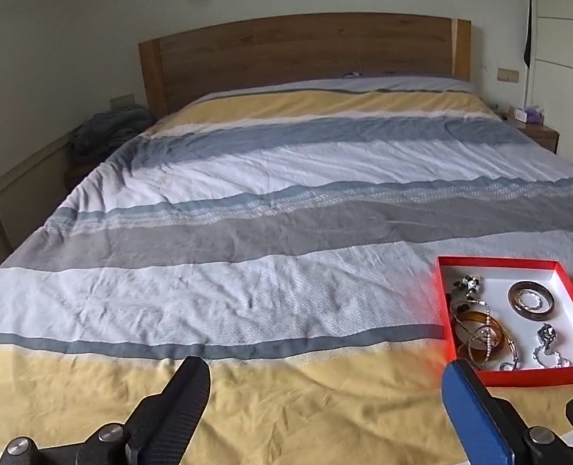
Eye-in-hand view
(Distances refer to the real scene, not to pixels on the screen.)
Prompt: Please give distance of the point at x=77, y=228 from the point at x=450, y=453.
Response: Roughly 0.853 m.

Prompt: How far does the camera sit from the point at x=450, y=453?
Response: Maybe 0.256 m.

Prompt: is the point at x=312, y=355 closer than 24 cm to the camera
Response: No.

